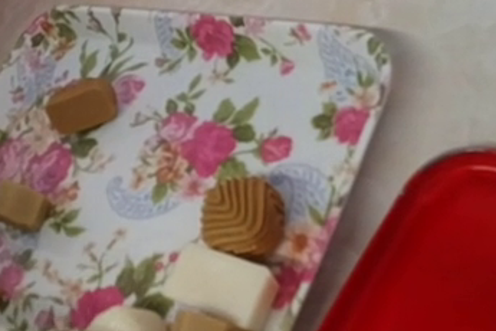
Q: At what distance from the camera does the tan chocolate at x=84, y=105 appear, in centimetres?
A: That's 32.9 cm.
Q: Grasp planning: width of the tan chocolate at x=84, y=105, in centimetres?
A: Around 2.3 cm, I'd say.
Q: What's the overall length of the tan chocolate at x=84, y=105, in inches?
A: 1.3 in, roughly.
